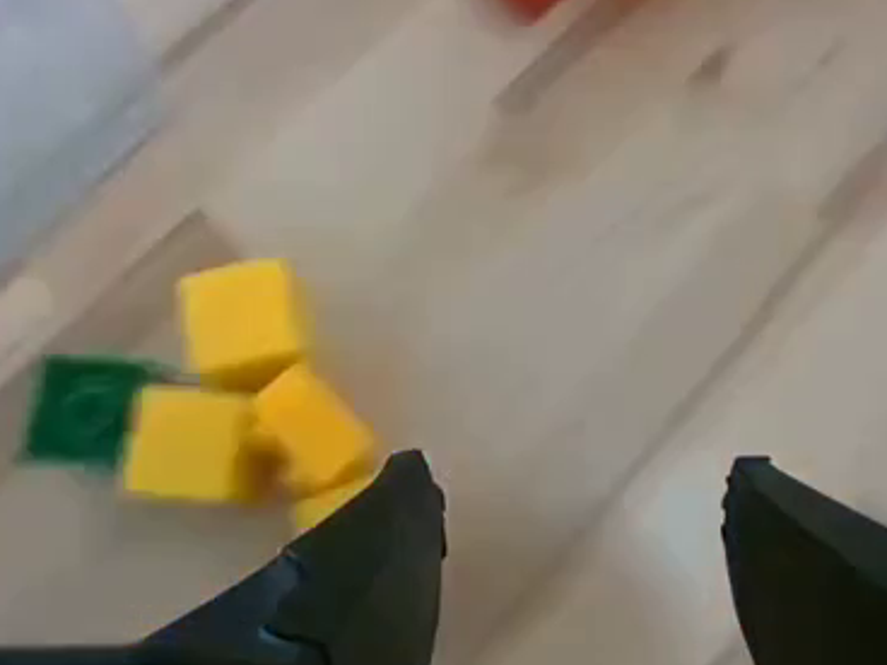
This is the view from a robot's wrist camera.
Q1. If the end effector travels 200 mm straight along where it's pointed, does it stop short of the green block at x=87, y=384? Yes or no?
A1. No

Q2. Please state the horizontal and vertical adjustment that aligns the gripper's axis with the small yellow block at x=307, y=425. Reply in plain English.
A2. The alignment correction needed for the small yellow block at x=307, y=425 in gripper coordinates is 68 mm to the left and 37 mm down.

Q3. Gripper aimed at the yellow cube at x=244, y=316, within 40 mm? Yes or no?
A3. No

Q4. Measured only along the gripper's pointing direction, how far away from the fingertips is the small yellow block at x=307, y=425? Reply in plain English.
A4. The forward distance from the fingertips along the gripper's pointing direction to the small yellow block at x=307, y=425 is 100 mm.

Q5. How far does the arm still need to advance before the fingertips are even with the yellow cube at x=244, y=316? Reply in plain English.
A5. Only counting the approach direction, the yellow cube at x=244, y=316 is forward of the fingertip plane by 117 mm.

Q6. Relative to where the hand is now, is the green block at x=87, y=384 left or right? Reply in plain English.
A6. Relative to my fingers, the green block at x=87, y=384 is on my left.

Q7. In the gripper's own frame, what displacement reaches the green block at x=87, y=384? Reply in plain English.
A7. The TCP reaches the green block at x=87, y=384 after a tool-frame translation of 134 mm to the left, 30 mm down and 111 mm forward.

